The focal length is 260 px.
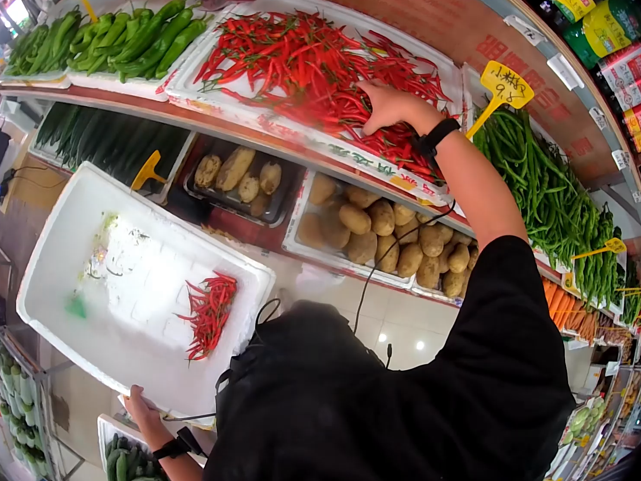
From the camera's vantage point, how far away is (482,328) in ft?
0.781

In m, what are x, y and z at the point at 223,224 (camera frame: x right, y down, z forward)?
(-0.302, -0.051, 0.787)

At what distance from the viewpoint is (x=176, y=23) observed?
342 millimetres

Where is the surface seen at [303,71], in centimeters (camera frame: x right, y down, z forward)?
(-2.9, -30.8, 41.1)

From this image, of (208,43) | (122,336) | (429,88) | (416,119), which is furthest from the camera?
(122,336)

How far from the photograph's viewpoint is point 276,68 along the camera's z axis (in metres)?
0.402

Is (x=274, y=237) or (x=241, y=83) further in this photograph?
(x=274, y=237)

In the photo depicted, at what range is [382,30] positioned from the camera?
513 millimetres

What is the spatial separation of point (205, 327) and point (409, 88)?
0.869 metres

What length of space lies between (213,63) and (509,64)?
75.7 cm

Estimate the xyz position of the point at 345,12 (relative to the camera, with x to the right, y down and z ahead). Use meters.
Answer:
(0.073, -0.588, 0.491)

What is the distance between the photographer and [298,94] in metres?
0.422

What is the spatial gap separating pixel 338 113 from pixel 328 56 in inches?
6.31

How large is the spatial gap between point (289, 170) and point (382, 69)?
0.432 metres

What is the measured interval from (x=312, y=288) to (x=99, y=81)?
1040 mm

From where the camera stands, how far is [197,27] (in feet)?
1.206

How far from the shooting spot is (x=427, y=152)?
0.372m

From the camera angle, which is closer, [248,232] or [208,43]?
[208,43]

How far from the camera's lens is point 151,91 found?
1.196 feet

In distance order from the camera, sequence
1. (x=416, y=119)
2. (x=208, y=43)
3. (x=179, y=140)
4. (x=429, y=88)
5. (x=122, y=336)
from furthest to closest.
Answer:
(x=179, y=140) > (x=122, y=336) > (x=429, y=88) > (x=208, y=43) > (x=416, y=119)

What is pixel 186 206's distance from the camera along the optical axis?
731 mm

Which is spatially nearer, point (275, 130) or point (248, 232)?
point (275, 130)

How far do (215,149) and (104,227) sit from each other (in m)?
0.463
